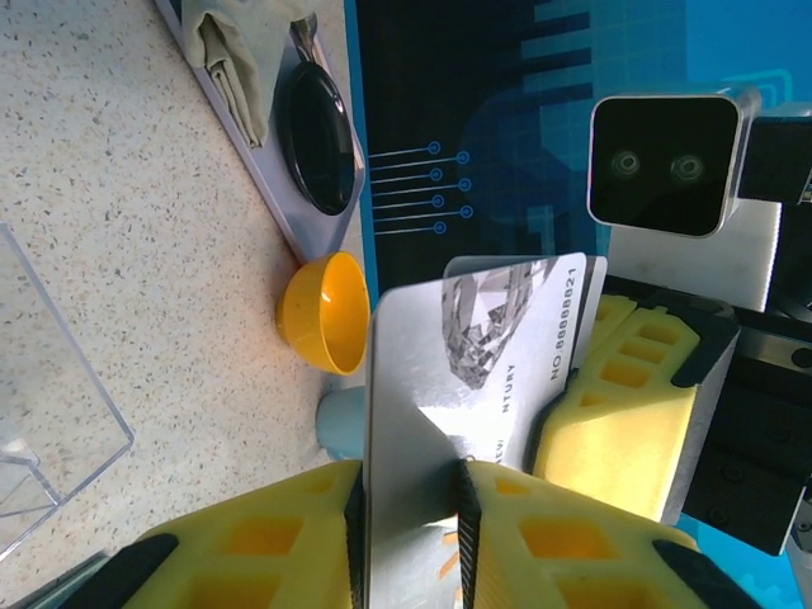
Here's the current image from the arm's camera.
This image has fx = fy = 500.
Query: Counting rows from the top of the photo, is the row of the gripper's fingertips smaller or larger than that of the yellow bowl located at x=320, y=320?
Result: The row number is larger for the gripper's fingertips.
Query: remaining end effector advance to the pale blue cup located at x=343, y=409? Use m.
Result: 0.326 m along the approach axis.
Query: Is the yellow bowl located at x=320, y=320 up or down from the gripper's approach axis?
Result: For pointing at the yellow bowl located at x=320, y=320, the required vertical shift in the tool frame is down.
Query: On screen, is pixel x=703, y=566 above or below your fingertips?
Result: In the 2D image, pixel x=703, y=566 is below the fingertips.
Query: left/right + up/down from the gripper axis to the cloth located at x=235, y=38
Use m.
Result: Aligning the claw with the cloth located at x=235, y=38 in gripper coordinates takes 0.119 m to the left and 0.082 m up.
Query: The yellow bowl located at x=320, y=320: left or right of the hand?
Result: Left!
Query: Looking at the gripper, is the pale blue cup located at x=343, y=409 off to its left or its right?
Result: Left, no doubt.
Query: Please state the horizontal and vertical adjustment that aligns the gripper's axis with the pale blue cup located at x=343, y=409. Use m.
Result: You'd move 0.070 m to the left and 0.247 m down.
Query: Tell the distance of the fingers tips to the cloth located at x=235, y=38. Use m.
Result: About 0.331 m.
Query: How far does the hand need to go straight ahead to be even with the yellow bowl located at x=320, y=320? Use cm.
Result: Something like 27.9 cm.
